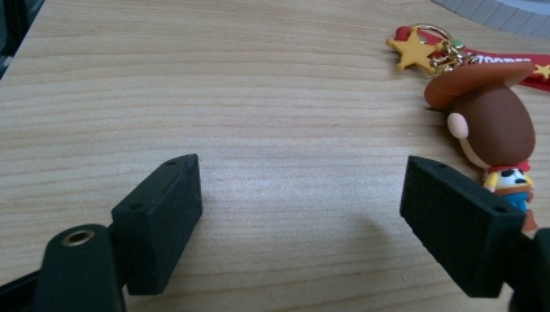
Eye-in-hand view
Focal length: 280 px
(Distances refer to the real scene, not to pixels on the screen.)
The direct distance between point (x=296, y=198) and point (x=522, y=206) works out to 3.5 in.
Of point (x=107, y=27) and point (x=188, y=133), the shallower in depth is point (x=188, y=133).
Point (x=296, y=198) sits 4.3 in from the camera.
The direct distance between point (x=107, y=27) and point (x=162, y=86) works out to 2.0 in.
The range from the camera to point (x=361, y=233) is 4.2 in.
The z-distance from the camera to point (x=522, y=206) is 4.3 in.
Seen from the camera, point (x=366, y=160) lies at a depth of 4.8 in.
The image puts point (x=162, y=86) at a depth of 5.1 in.
